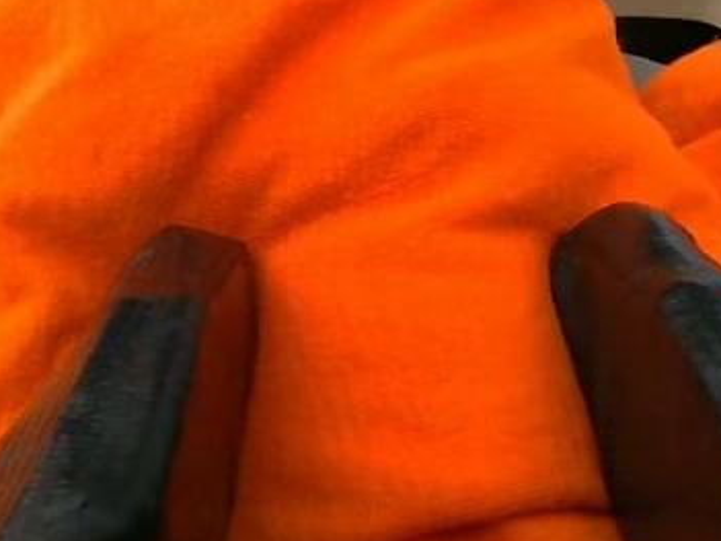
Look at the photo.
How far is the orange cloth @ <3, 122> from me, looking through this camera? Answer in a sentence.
The z-distance from the camera to the orange cloth @ <3, 122> is 9.5 cm.

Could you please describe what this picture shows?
A close-up of bright orange, wrinkled fabric with two dark gripper fingers reaching in from the bottom of the view.

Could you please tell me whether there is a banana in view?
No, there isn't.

